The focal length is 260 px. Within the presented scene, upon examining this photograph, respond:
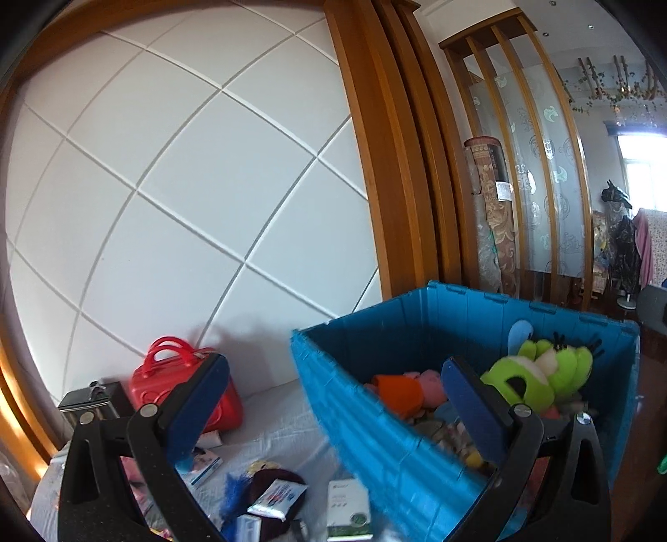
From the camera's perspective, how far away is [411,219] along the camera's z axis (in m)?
0.836

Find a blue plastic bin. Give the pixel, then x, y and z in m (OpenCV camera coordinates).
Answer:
[357, 400], at (0.031, 0.142, 0.284)

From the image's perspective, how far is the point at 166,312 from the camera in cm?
65.0

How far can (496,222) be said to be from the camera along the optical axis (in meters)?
1.032

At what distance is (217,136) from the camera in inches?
25.27

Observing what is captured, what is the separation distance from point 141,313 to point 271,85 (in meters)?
0.857

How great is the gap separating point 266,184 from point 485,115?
1384 mm

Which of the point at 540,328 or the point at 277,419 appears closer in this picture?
the point at 540,328

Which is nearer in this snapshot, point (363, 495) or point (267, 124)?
point (363, 495)

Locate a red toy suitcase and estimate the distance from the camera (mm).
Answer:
(157, 379), 509 mm

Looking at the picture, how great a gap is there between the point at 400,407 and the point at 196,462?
516 mm

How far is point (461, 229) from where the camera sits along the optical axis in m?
0.955

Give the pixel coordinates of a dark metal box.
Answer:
[94, 402]

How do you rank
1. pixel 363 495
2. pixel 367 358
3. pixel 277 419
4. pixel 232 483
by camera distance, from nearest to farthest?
1. pixel 363 495
2. pixel 232 483
3. pixel 367 358
4. pixel 277 419

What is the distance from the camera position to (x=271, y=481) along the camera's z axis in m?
0.401

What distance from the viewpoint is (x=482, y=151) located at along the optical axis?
0.969 m

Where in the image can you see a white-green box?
(348, 511)

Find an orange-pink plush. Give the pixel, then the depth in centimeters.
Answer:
[408,390], 50.9 centimeters

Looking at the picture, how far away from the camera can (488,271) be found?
1017 mm

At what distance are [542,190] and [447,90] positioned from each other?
77.8cm

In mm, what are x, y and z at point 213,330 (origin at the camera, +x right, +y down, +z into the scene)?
(-366, 150, 724)

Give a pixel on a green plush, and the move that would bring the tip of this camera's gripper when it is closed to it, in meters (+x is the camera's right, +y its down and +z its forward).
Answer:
[539,377], offset (0.284, 0.097, 0.116)

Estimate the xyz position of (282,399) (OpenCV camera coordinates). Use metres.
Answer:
(-0.161, 0.377, 0.752)
